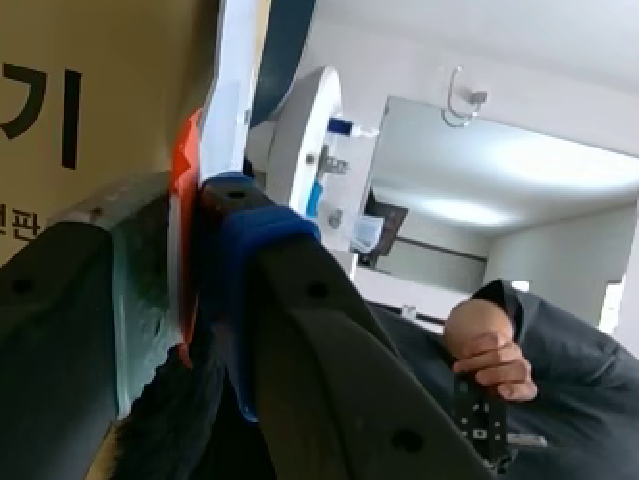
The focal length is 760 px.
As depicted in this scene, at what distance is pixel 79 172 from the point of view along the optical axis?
0.472ft

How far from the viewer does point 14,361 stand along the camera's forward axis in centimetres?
7.1

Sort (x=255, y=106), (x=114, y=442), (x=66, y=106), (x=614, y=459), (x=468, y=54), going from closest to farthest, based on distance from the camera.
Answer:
(x=66, y=106) → (x=114, y=442) → (x=255, y=106) → (x=614, y=459) → (x=468, y=54)

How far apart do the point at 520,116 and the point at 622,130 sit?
0.355m

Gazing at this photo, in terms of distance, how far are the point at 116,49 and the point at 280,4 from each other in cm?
50.8

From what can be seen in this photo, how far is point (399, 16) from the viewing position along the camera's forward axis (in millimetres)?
2633

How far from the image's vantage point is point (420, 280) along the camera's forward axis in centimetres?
309.5

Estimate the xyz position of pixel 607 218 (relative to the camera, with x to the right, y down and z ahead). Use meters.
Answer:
(1.065, -0.083, 2.880)

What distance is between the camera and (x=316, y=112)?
2.509 metres

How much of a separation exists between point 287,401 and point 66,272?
0.028 metres

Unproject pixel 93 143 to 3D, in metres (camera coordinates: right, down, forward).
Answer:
(-0.043, -0.018, 0.140)

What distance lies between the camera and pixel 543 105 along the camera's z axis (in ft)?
9.048

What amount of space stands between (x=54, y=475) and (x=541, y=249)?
3169 mm

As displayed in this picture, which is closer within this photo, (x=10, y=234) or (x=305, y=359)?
(x=305, y=359)

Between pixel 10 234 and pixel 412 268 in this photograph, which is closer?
pixel 10 234

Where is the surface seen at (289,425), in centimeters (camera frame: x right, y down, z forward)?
(-0.3, 2.0, 8.4)

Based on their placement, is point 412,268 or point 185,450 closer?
point 185,450

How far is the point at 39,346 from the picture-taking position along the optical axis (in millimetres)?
75

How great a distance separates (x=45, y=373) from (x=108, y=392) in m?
0.020

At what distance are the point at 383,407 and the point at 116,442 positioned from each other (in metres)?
0.128

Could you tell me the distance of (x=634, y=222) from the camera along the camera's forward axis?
2.721 m

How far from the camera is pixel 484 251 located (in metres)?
3.080

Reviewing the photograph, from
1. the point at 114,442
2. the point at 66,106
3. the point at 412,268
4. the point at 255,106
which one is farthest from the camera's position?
the point at 412,268
